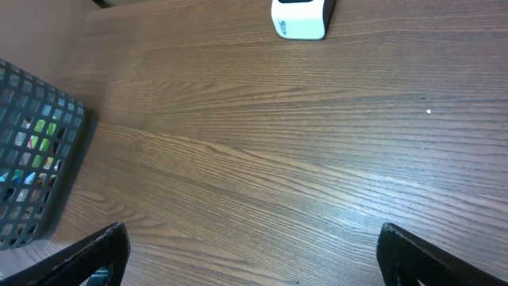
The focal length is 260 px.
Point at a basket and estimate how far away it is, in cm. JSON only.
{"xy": [48, 124], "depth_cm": 54.6}
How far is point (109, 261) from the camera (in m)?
0.082
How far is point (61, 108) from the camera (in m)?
0.561
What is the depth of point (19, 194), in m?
0.515
